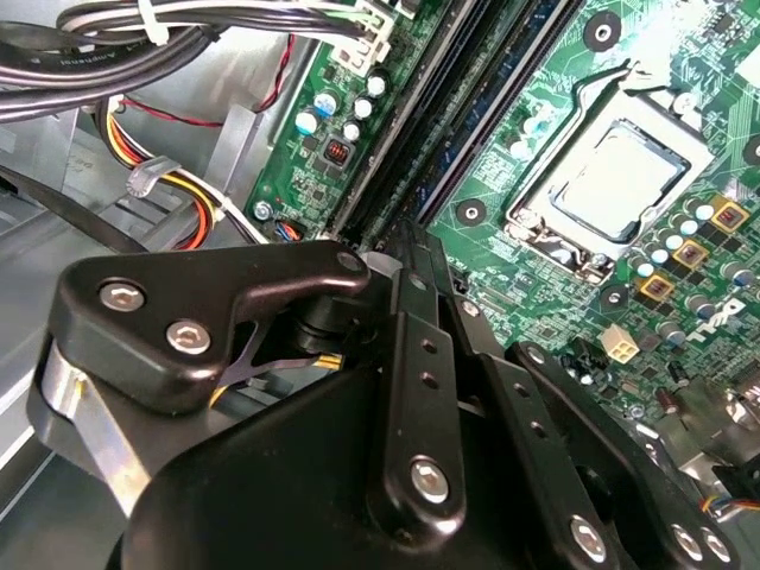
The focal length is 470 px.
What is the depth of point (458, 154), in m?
0.171
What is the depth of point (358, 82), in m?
0.161
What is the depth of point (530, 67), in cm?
15.8
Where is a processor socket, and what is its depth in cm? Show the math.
Pixel: (624, 157)
Edges: (557, 263), (666, 90)
Size in the image = √((666 - 557)² + (263 - 90)²) = 204 px
Physical size ≈ 7.2 cm
Distance = focal length · physical size / size in the image = 470 · 7.2 / 204 = 16.6 cm
